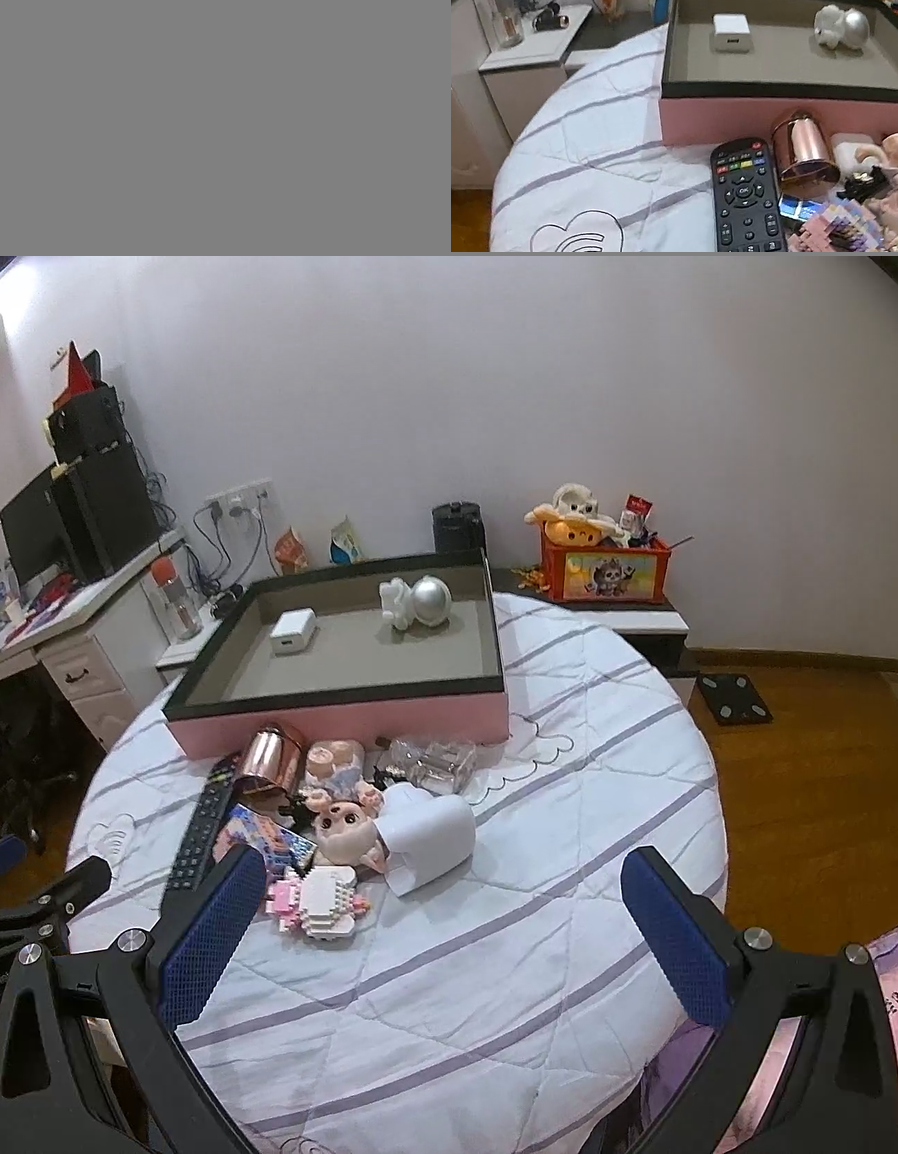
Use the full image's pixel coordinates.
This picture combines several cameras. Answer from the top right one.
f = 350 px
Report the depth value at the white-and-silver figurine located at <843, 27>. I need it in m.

Around 0.35 m.

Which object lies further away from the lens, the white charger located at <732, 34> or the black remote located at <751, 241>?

The white charger, it's more distant.

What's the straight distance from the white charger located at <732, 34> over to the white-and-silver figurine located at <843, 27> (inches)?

Estimated: 5 in.

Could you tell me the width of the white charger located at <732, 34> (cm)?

Looks like 4 cm.

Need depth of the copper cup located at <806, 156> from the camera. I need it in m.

Estimated at 0.22 m.

